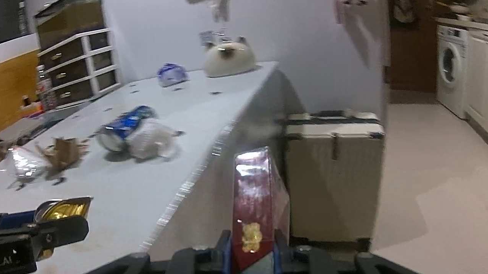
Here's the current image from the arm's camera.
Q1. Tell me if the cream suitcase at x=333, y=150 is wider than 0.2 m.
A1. Yes.

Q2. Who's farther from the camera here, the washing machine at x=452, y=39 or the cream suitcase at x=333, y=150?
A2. My answer is the washing machine.

